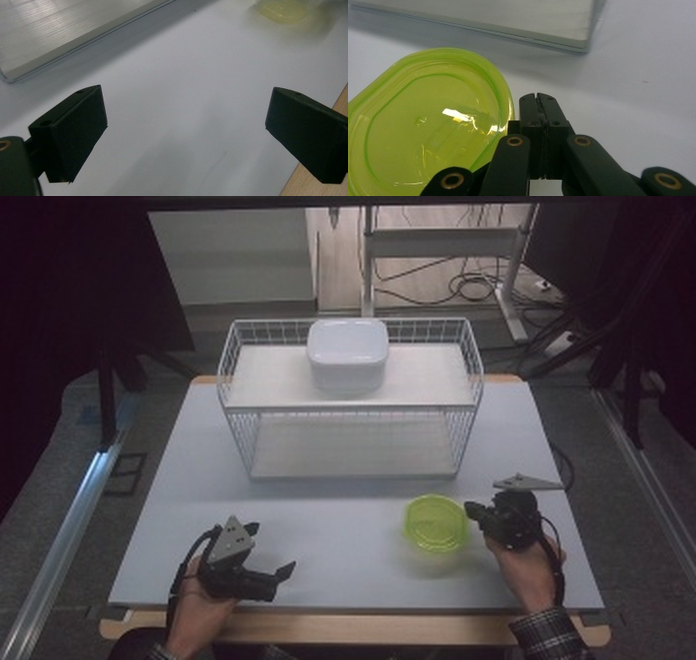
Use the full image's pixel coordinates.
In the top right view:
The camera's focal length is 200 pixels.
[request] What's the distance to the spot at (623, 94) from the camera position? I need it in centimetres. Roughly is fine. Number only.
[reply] 16
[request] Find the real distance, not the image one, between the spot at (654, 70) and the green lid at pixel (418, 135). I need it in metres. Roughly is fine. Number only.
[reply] 0.20
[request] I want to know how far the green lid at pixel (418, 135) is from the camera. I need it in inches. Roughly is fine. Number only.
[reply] 6
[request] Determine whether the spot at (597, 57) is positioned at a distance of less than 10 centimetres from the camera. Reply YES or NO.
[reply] NO
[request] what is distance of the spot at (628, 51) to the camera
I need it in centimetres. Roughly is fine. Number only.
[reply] 18
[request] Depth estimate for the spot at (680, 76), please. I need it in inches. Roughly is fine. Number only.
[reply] 6
